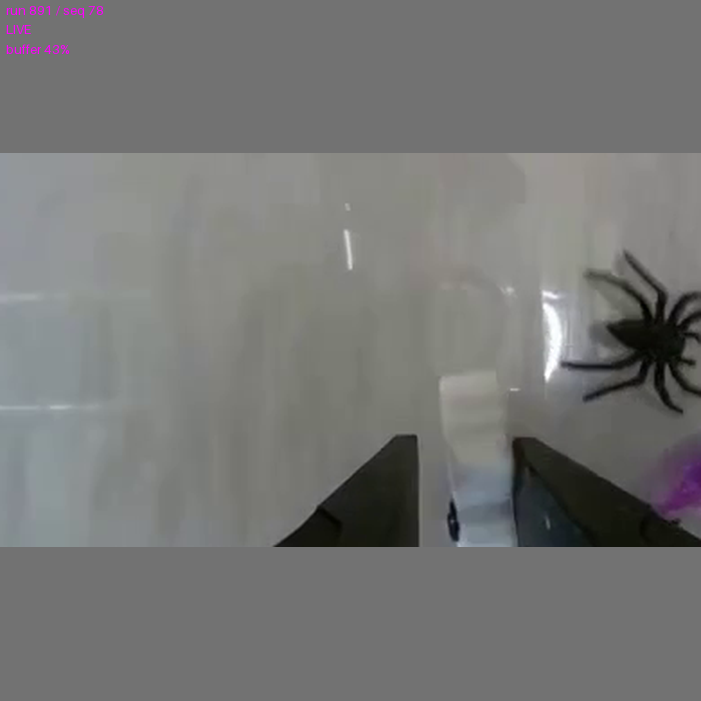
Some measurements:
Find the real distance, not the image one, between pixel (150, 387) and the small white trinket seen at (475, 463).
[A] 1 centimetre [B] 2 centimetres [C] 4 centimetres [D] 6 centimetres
D
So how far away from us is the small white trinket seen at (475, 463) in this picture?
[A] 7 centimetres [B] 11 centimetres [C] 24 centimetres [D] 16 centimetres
B
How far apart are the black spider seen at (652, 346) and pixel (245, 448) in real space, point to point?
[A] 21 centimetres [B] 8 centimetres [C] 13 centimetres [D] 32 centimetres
B
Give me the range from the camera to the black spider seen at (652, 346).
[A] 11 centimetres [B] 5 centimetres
A
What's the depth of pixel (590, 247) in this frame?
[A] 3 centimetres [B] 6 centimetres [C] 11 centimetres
C
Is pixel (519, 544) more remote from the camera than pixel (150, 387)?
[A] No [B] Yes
A
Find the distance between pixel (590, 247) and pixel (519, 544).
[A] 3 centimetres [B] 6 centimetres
B
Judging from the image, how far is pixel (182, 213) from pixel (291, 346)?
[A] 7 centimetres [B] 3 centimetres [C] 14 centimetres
B
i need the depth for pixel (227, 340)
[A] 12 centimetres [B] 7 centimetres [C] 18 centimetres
A
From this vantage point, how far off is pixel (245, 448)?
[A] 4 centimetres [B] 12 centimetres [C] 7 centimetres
B
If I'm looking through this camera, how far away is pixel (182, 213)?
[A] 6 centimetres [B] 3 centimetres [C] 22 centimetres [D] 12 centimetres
D
